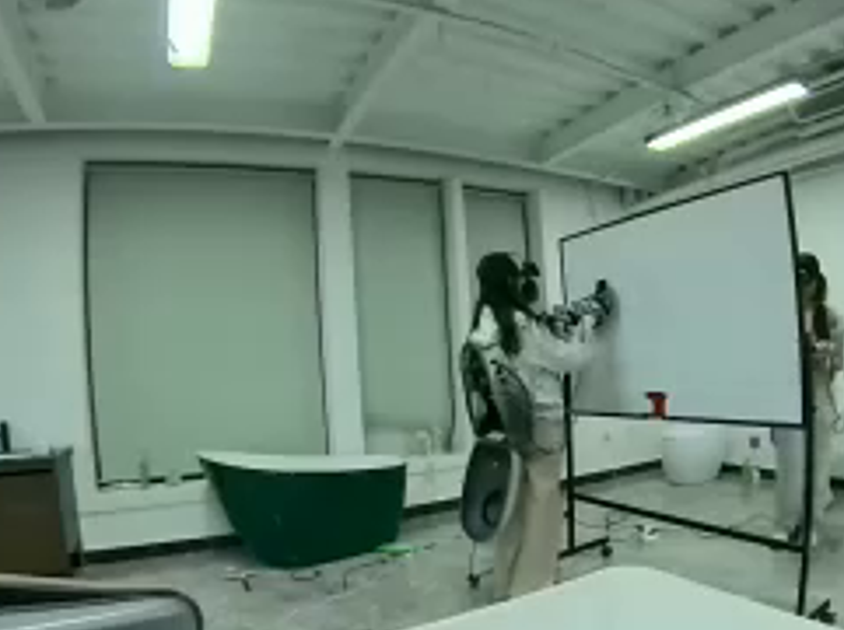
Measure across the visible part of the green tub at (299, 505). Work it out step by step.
Actual size ≈ 124.9 cm
Edge pixels: (223, 508), (402, 515)
Size in pixels = sqrt((402 - 223)^2 + (515 - 508)^2) = 179 px
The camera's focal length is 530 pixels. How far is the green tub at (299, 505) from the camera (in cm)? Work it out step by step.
Distance from the camera = focal length * actual size / size in pixels = 530 * 124.9 / 179 = 369.8 cm
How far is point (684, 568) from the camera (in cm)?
297.6
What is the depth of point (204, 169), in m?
4.00
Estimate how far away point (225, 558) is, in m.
3.63
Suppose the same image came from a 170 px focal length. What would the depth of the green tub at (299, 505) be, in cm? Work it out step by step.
Distance from the camera = focal length * actual size / size in pixels = 170 * 124.9 / 179 = 118.6 cm
